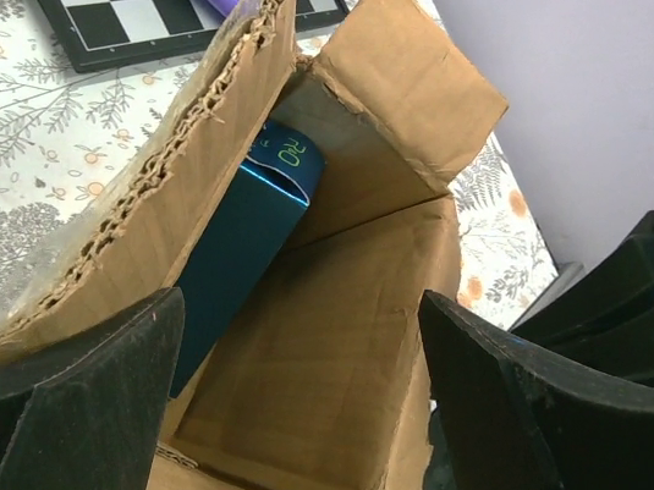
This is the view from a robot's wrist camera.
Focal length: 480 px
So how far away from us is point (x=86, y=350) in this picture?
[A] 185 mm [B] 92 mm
B
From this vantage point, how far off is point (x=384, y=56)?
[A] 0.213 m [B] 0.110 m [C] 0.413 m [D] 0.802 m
A
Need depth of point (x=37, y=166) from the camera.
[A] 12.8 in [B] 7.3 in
A
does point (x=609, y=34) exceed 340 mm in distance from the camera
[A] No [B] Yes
B
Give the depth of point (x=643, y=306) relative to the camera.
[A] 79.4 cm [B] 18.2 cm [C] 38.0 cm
B
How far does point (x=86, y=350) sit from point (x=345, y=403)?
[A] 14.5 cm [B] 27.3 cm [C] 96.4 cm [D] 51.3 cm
A
